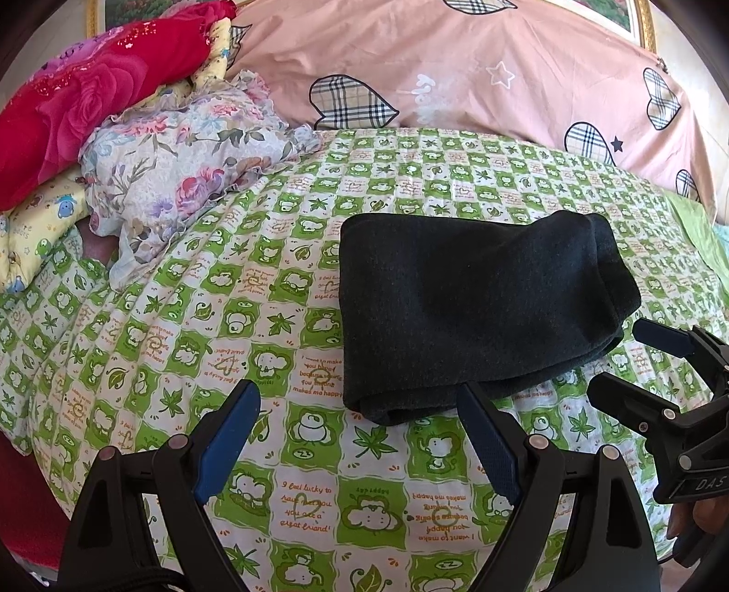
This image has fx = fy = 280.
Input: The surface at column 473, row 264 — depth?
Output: 18.6 centimeters
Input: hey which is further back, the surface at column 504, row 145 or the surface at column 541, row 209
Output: the surface at column 504, row 145
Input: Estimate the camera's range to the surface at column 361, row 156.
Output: 44.2 centimeters
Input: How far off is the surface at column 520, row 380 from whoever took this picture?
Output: 15.6 centimeters
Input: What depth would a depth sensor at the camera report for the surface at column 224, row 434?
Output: 7.6 centimeters
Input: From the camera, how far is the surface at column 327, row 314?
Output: 24.4 centimeters
